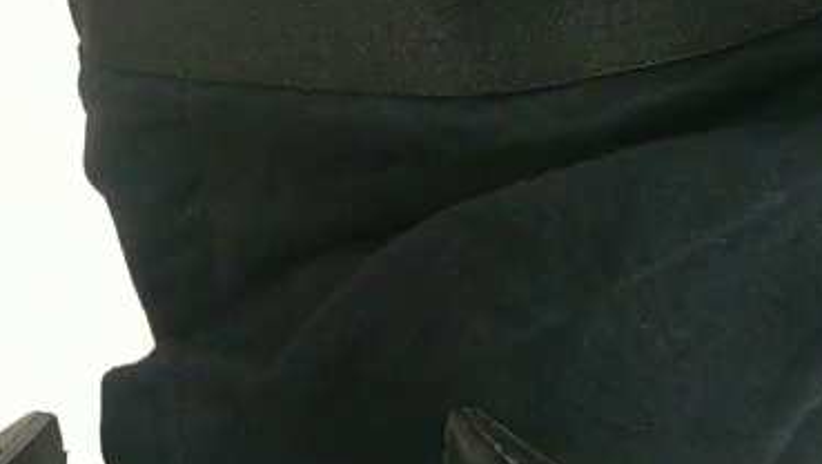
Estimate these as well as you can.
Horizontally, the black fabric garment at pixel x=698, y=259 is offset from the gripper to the right.
